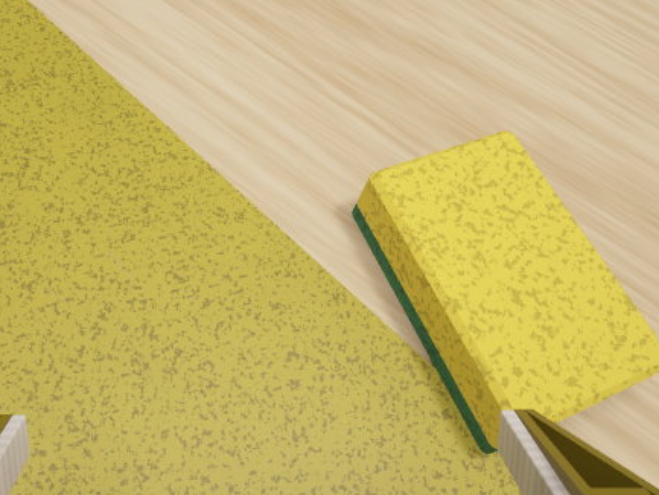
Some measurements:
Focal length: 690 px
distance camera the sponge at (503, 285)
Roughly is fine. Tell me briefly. Estimated at 204 mm.
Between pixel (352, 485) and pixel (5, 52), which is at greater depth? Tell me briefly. I think pixel (5, 52).
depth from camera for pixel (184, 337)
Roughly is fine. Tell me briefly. It's 203 mm away.
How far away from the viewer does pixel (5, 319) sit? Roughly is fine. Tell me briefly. 193 mm from the camera.
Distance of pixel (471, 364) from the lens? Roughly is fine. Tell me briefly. It's roughly 196 mm from the lens.
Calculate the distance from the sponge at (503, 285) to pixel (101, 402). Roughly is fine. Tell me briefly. That's roughly 118 mm.
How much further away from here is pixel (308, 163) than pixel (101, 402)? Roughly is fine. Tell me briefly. About 52 mm.
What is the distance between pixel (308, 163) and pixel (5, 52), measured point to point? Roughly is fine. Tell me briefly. Around 116 mm.
